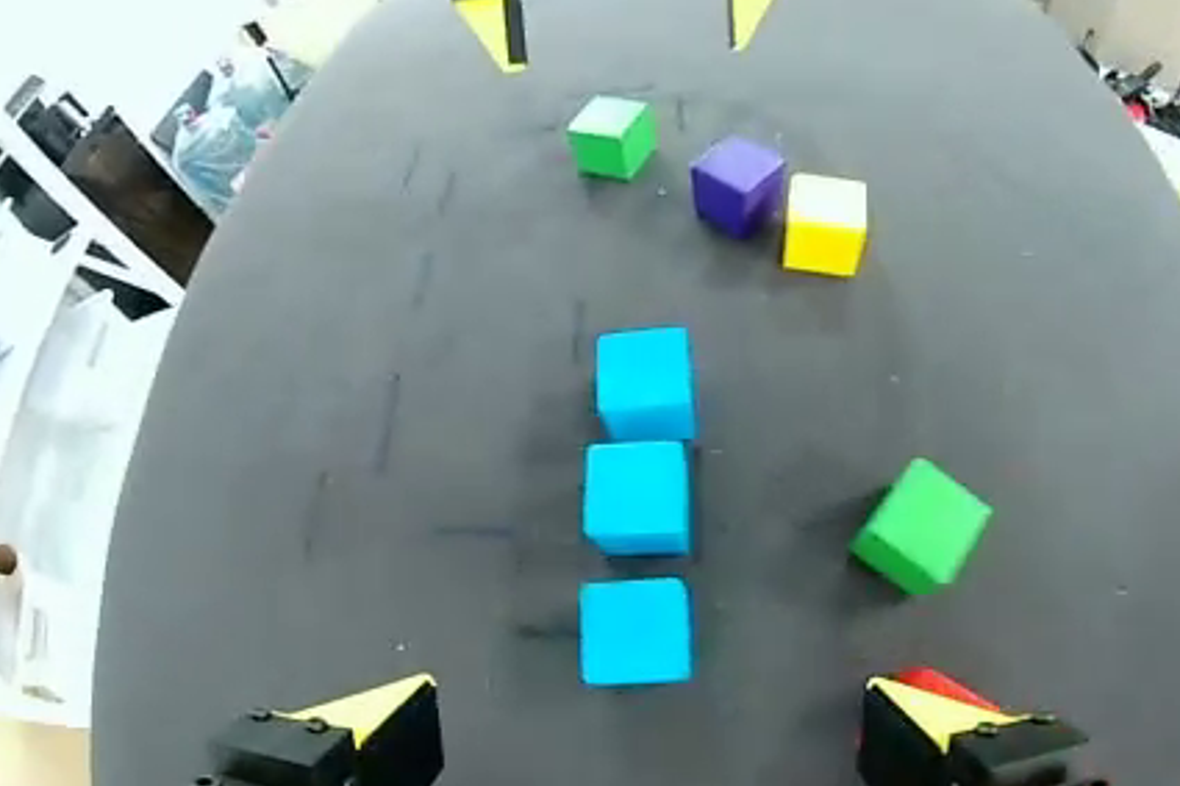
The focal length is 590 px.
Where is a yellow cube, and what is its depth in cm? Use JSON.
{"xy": [828, 209], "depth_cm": 20.9}
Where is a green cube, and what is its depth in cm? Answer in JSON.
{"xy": [928, 523], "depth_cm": 16.6}
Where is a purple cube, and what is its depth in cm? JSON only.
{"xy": [737, 181], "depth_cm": 22.0}
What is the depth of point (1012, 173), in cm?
24.7
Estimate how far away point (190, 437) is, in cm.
25.5
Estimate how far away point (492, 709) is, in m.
0.192
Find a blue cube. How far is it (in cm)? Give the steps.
Pixel: (637, 634)
Edges: (581, 631), (689, 631)
Apparent span = 689 − 581 = 108 px
Physical span ≈ 3.2 cm
Distance from the camera = focal length × physical span ÷ apparent span = 590 × 3.2 ÷ 108 = 17.5 cm
